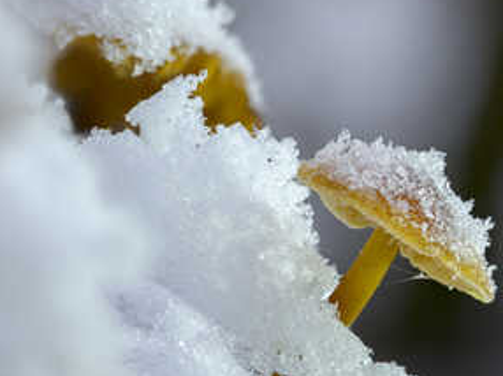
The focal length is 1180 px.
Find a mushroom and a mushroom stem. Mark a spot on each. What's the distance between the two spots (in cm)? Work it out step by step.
Mushroom: at (400, 218), depth ≈ 10.0 cm
Mushroom stem: at (364, 276), depth ≈ 10.4 cm
Gap across the image ≈ 0.6 cm
Depth gap = 10.4 - 10.0 = 0.4 cm
Straight-line distance = √(gap across the image² + depth gap²) = √(0.6² + 0.4²) = 0.7 cm
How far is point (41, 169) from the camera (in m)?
0.07
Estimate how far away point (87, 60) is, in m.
0.09
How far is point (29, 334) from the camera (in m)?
0.07
